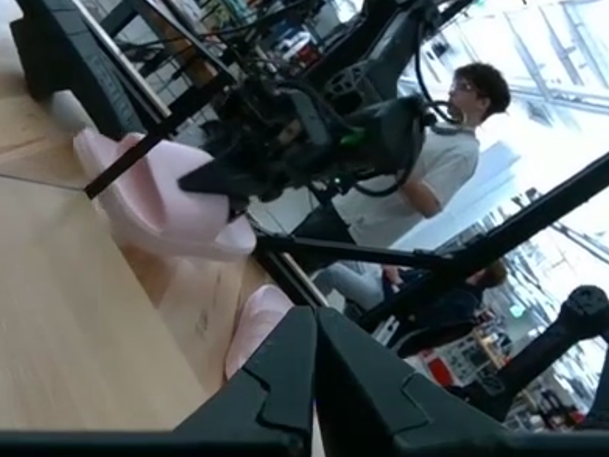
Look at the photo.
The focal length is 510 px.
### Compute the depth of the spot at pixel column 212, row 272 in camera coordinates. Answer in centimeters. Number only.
61.2

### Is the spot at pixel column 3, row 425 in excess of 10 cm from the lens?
yep

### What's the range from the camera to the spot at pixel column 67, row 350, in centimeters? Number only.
26.4

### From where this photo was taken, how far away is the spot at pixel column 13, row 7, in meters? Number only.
0.591

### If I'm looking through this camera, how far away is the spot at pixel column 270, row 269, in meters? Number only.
0.810

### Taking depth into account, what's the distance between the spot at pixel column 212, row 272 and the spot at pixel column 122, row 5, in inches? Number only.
62.1

